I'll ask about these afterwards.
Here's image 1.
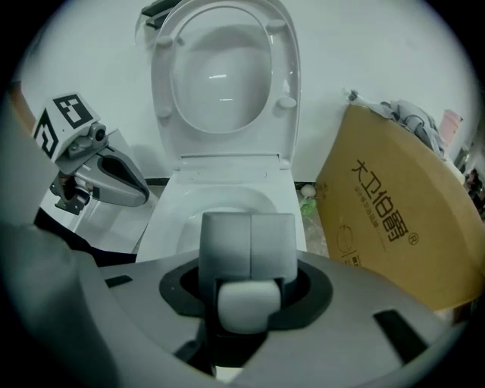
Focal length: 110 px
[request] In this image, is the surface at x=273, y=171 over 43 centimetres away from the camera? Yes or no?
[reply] no
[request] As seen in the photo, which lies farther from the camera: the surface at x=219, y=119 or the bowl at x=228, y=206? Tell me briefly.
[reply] That's the bowl at x=228, y=206.
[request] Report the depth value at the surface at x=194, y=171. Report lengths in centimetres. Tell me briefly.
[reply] I'd estimate 32 centimetres.
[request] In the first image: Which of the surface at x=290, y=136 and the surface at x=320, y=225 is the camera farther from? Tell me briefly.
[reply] The surface at x=320, y=225 is further away.
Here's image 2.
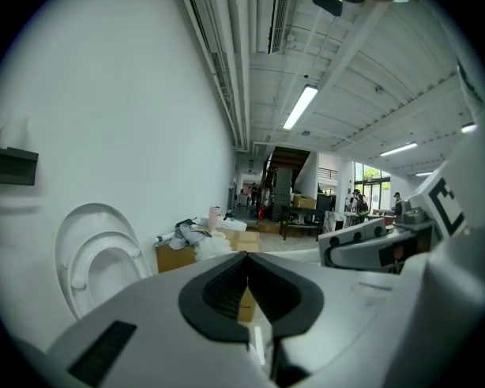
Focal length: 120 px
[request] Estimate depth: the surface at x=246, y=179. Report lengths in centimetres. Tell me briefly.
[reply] Approximately 476 centimetres.
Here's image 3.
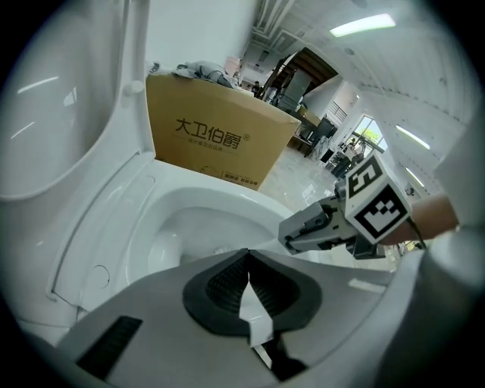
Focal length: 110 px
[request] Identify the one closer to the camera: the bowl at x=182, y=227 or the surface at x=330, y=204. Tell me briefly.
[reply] The surface at x=330, y=204 is closer.
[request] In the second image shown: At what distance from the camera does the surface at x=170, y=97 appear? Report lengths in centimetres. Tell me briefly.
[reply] About 72 centimetres from the camera.
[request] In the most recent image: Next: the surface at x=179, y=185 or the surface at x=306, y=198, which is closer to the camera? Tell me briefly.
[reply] It's the surface at x=179, y=185.
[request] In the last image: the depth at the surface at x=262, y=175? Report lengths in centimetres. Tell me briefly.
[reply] Roughly 74 centimetres.
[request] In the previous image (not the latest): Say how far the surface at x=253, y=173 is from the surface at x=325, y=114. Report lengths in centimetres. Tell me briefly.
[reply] 313 centimetres or so.
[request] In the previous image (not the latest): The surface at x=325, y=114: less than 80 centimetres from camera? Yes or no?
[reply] no
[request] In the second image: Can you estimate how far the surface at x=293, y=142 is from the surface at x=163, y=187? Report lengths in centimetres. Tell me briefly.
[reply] Somewhere around 387 centimetres.
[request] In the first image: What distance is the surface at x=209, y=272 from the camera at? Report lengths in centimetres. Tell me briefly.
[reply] 5 centimetres or so.
